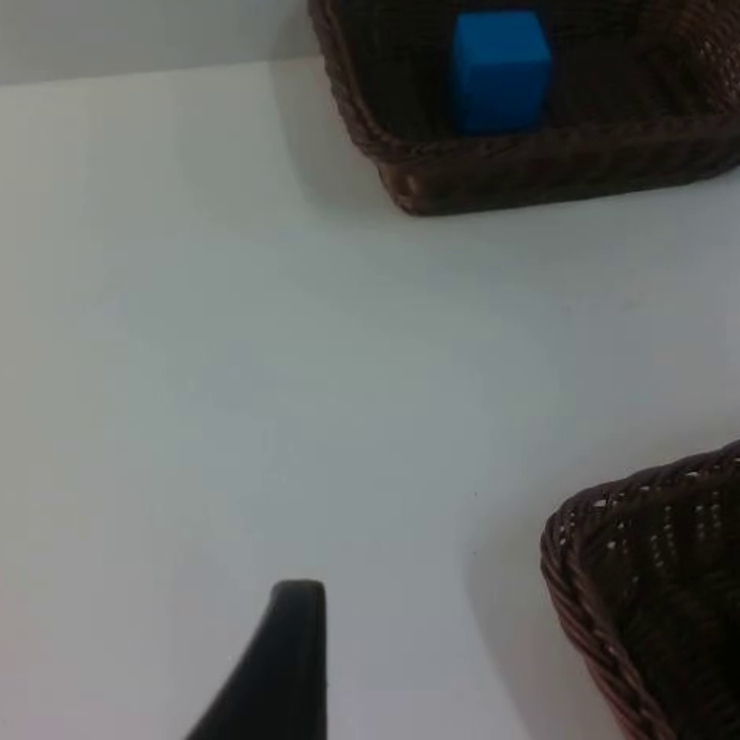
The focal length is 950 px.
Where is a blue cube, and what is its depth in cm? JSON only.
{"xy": [500, 58], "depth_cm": 56.8}
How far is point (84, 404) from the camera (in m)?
0.507
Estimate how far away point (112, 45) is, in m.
0.649
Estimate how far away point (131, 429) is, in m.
0.498
